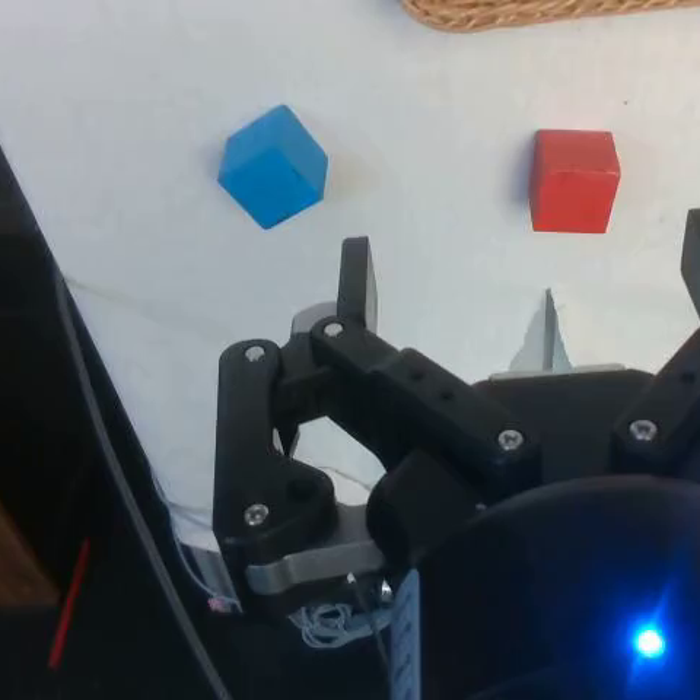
How far off is the blue cube @ (273, 168) from whoever took this picture?
A) 55.7 cm
B) 119.6 cm
A
Determine whether the blue cube @ (273, 168) is narrower than 3.3 cm.
A) No
B) Yes
A
